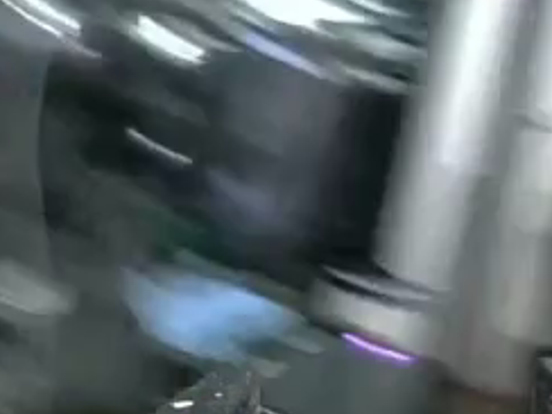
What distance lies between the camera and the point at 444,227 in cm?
331.9

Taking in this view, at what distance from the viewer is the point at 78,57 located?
236.7 cm

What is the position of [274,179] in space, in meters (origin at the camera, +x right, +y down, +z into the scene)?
(0.001, -0.094, 2.673)

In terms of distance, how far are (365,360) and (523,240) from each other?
209.0 centimetres

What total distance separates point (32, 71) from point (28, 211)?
432 mm

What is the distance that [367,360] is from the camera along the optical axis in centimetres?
141.1

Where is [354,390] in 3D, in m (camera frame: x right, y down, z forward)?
(0.135, 0.316, 1.237)

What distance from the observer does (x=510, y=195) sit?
3.238 m

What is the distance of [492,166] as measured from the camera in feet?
10.622

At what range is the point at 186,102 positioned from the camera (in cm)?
250.1

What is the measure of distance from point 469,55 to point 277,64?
3.342ft

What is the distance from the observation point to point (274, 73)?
105.53 inches

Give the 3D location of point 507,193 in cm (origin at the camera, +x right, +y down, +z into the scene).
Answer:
(104.4, -5.9, 323.7)

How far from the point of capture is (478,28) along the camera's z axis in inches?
126.17

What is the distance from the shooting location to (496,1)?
3168mm
